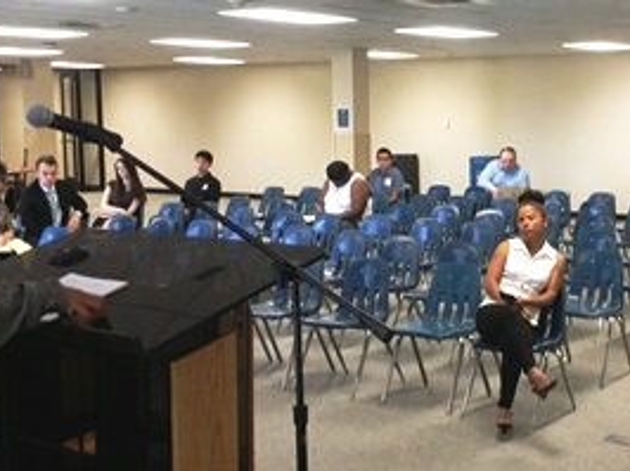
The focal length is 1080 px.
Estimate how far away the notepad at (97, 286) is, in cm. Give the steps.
Opposite edges: (59, 278), (123, 288)
Physical span parallel to the image plane ≈ 16.8 cm
Span in pixels = √((123 − 59)² + (288 − 278)²) = 65 px
Depth = focal length × physical span ÷ span in pixels = 1080 × 16.8 ÷ 65 = 279.1 cm
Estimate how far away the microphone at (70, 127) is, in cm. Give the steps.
Opposite edges: (26, 112), (122, 144)
Physical span parallel to the image plane ≈ 25.6 cm
Span in pixels = √((122 − 26)² + (144 − 112)²) = 101 px
Depth = focal length × physical span ÷ span in pixels = 1080 × 25.6 ÷ 101 = 273.7 cm
